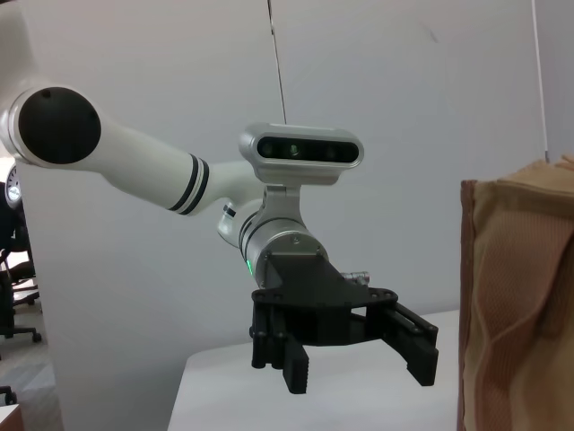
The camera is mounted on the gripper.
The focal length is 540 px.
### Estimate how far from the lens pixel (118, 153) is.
Its depth is about 459mm.

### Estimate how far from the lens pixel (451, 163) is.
Its depth is about 859mm.

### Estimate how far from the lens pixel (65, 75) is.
Its depth is about 777mm.

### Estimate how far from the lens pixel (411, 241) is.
Its depth is about 864mm.

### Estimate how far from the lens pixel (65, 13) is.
Its depth is about 768mm.

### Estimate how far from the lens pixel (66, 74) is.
Its depth is about 777mm.

